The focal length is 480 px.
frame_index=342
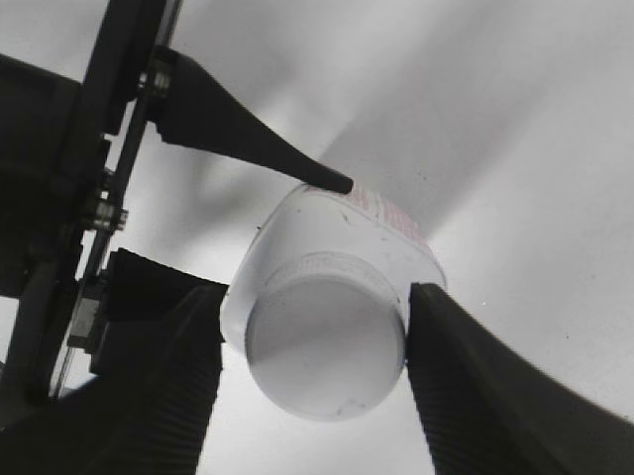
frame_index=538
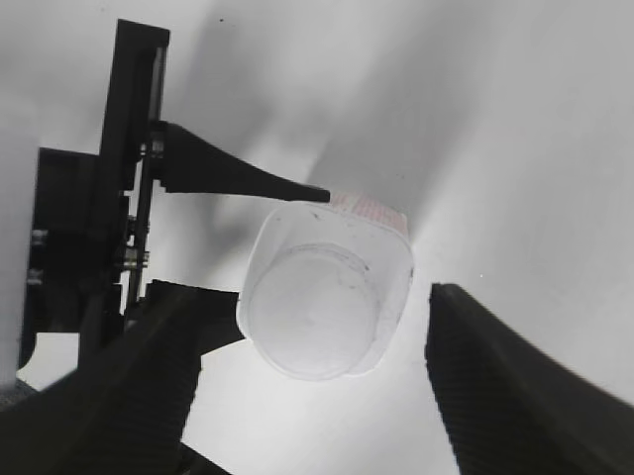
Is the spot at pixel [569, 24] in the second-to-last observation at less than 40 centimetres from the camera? Yes
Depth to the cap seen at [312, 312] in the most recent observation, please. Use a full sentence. The estimated depth of the cap seen at [312, 312] in the most recent observation from the camera is 14.8 centimetres.
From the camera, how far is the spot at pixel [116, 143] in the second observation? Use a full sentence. The spot at pixel [116, 143] in the second observation lies at roughly 16.9 centimetres from the camera.
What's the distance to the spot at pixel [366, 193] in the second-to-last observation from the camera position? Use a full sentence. The photo places the spot at pixel [366, 193] in the second-to-last observation at a depth of 18.3 centimetres.
